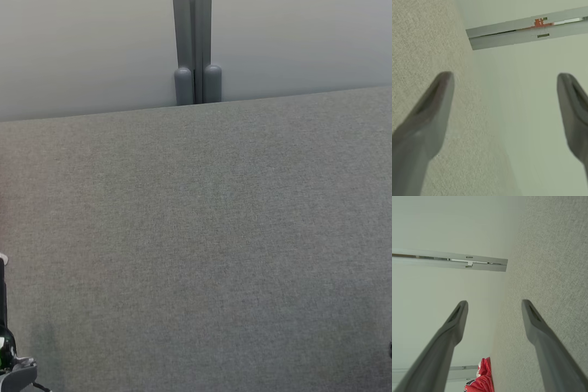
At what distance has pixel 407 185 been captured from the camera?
2.71 inches

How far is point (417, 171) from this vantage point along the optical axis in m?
0.075

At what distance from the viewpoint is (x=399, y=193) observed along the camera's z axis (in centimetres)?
6.6

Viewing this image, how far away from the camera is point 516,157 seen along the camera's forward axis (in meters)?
1.054

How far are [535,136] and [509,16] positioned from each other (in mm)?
475

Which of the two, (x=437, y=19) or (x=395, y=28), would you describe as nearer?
(x=395, y=28)

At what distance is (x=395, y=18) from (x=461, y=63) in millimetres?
153

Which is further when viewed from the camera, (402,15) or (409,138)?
(402,15)

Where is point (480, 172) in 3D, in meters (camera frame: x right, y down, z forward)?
(-0.014, 0.113, 0.412)

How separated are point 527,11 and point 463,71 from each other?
38.9 cm

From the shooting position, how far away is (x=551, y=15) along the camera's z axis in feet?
2.259

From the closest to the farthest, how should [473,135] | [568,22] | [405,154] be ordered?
[405,154]
[473,135]
[568,22]

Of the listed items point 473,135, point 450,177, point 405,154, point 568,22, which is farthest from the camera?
point 568,22

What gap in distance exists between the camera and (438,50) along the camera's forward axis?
0.311 metres

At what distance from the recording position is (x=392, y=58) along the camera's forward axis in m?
0.225

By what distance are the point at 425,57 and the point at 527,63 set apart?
0.549 meters

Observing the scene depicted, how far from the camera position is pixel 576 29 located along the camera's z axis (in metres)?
0.701

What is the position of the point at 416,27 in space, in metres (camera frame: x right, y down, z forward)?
(-0.078, -0.075, 0.265)

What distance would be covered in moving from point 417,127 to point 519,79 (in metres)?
0.764

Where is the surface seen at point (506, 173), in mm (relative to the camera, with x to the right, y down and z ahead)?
(37, 164, 585)

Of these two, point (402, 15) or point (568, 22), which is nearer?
point (402, 15)

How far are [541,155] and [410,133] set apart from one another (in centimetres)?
100.1

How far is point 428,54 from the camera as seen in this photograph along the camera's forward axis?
28.5 centimetres
